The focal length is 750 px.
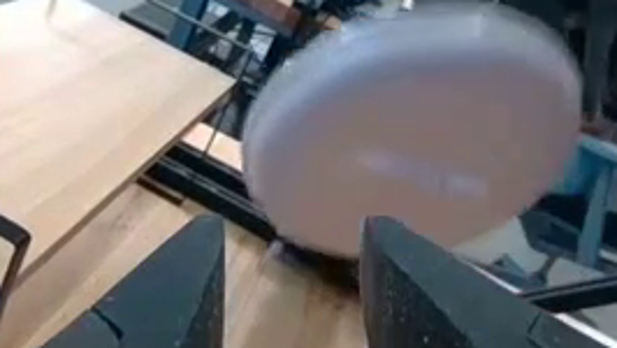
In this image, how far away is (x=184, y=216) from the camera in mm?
750

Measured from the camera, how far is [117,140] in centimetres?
50.1

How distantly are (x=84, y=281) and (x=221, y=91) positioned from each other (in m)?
0.201

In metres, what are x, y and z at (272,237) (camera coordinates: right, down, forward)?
(-0.040, 0.065, 0.792)

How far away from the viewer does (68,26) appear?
0.630 meters

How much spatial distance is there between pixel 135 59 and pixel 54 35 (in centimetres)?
7.2

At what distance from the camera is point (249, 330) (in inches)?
25.36

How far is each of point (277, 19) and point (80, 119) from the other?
4.368 feet

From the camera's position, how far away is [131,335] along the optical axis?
0.226ft

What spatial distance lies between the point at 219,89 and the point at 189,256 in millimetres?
589

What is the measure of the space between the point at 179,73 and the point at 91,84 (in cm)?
11.3

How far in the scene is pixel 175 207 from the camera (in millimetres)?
756

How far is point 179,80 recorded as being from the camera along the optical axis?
640 mm

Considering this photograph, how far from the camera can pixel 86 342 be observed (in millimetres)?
67

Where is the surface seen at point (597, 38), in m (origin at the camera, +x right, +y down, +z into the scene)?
(0.159, -0.076, 0.429)

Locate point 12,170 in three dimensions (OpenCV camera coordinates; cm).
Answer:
(-17.0, -0.2, 41.6)

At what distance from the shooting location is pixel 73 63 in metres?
0.575

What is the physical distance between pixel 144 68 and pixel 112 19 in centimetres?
9.5
